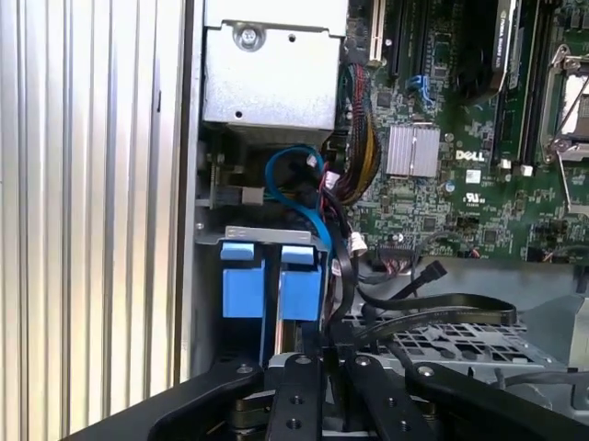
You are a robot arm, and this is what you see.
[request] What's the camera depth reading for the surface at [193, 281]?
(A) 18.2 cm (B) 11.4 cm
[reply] A
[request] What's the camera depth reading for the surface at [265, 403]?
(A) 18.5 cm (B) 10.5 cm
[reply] B
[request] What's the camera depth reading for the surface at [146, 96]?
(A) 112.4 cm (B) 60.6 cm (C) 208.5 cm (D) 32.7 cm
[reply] D
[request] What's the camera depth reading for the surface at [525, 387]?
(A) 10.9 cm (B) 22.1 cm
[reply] B
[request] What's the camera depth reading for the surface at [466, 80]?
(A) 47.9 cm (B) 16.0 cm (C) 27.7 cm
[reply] C
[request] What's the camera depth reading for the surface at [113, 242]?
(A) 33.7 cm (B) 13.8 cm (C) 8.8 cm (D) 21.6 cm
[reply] A
